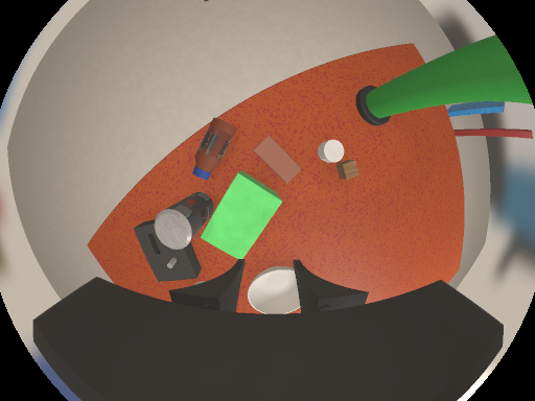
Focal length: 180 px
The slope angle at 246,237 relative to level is 0°.
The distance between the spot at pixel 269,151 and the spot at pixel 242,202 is 10.0 cm.
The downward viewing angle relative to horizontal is 77°.
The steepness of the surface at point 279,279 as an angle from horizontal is 0°.
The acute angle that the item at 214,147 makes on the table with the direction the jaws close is 63°.
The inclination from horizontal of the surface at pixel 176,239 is 0°.
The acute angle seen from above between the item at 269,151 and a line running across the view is 45°.
